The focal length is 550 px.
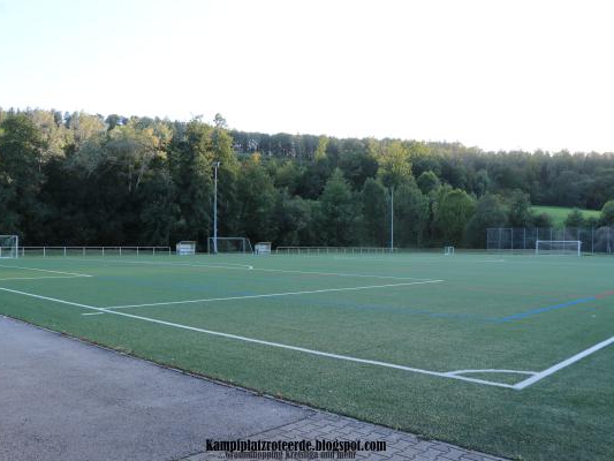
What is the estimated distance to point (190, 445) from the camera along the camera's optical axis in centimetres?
384

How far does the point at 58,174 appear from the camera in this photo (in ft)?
194

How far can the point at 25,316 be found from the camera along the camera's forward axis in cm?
986

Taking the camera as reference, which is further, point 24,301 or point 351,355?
point 24,301

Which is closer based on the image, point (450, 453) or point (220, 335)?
point (450, 453)

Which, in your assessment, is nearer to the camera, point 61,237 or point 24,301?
point 24,301

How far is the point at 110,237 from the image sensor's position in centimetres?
5840

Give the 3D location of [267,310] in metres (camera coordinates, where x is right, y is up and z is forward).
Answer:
(-0.79, -1.61, 10.99)

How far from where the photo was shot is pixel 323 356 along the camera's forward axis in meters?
6.75

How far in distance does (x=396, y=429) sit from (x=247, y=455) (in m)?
1.19

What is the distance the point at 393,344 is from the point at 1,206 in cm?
5340

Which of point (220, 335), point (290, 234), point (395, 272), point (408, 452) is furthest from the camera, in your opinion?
point (290, 234)

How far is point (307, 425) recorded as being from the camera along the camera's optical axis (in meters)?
4.24

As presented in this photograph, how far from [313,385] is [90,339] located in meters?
3.87

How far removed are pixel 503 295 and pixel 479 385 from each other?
9.69m

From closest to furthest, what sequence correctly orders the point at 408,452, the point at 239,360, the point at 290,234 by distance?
the point at 408,452
the point at 239,360
the point at 290,234

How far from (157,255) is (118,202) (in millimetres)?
15000

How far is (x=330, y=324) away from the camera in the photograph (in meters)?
9.38

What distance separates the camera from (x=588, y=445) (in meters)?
3.90

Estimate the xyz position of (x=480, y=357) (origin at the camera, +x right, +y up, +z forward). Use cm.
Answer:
(215, -157, 682)

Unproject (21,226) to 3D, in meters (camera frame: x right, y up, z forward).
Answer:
(-28.32, 0.40, 53.79)

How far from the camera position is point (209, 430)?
4.12 m

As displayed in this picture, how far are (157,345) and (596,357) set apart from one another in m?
5.61
